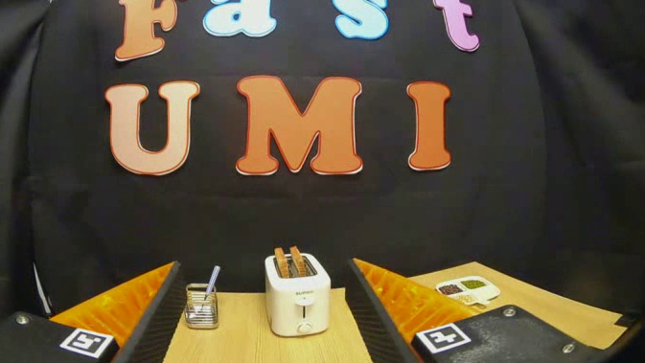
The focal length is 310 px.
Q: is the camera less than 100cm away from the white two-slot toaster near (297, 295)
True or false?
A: true
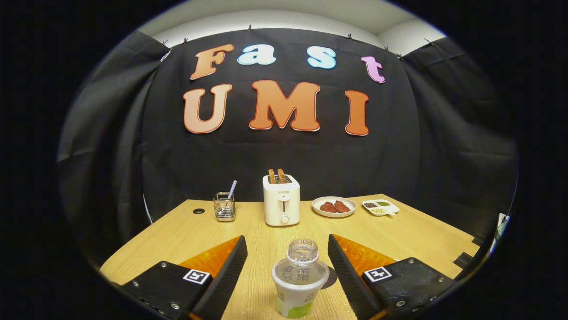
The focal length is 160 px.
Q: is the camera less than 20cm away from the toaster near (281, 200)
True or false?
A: false
